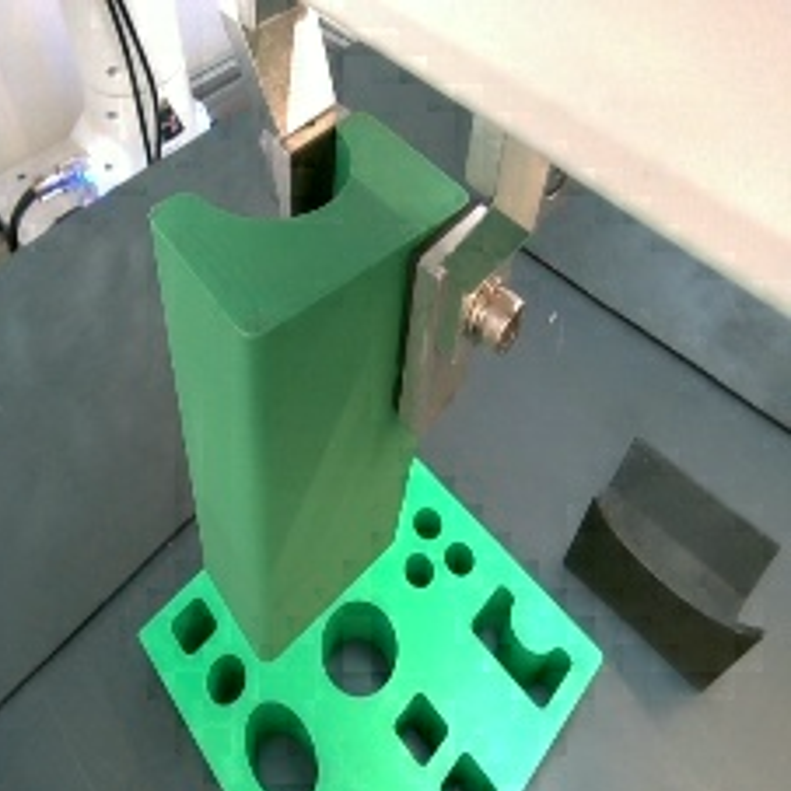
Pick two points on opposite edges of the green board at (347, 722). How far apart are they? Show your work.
Real size ≈ 24.3 cm
Endpoints: (227, 790), (557, 606)
Size in pixels = √((557 − 227)² + (790 − 606)²) = 378 px
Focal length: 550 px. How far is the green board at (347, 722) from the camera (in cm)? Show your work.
Depth = focal length × real size / size in pixels = 550 × 24.3 / 378 = 35.4 cm
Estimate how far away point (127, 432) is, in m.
0.54
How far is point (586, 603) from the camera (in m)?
0.44
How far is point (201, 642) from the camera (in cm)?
42.4
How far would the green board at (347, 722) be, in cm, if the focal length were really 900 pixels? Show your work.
Depth = focal length × real size / size in pixels = 900 × 24.3 / 378 = 57.9 cm
